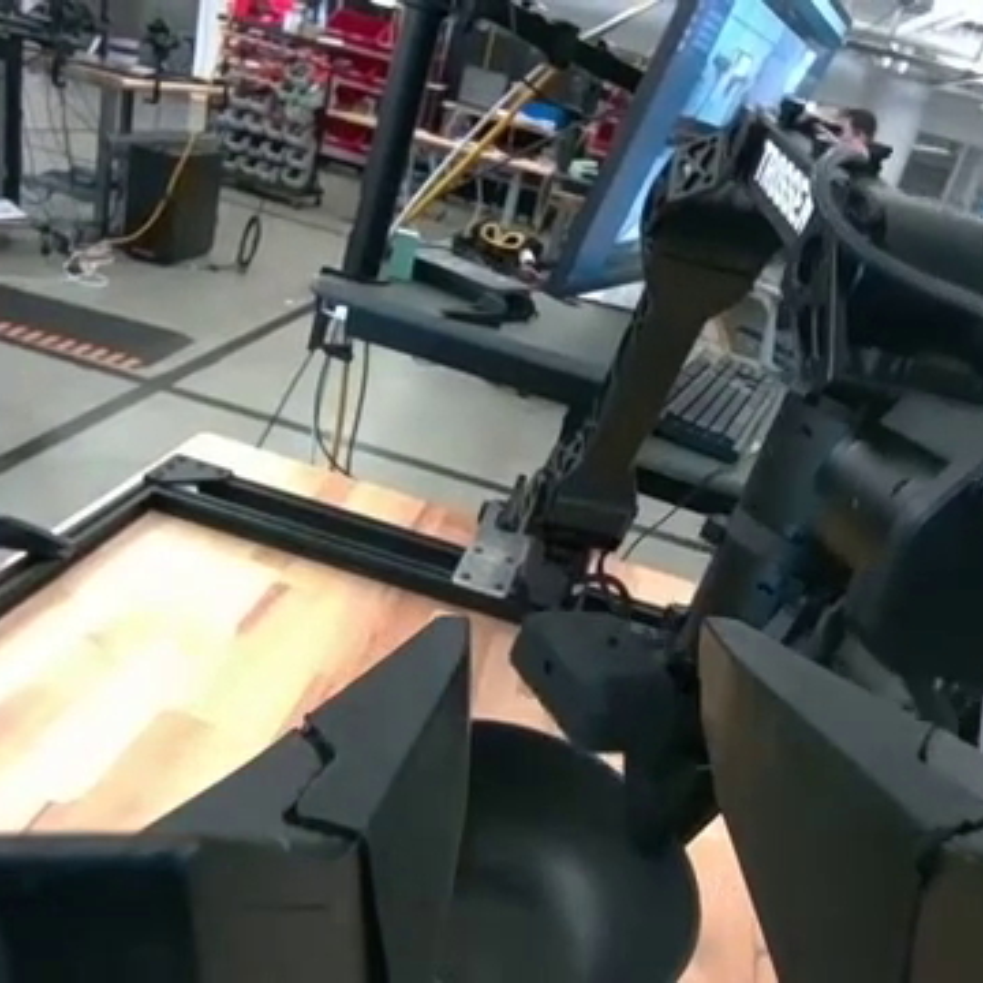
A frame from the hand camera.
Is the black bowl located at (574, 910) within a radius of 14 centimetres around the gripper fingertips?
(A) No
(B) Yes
A
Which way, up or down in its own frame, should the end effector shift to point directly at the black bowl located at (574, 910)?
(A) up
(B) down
B
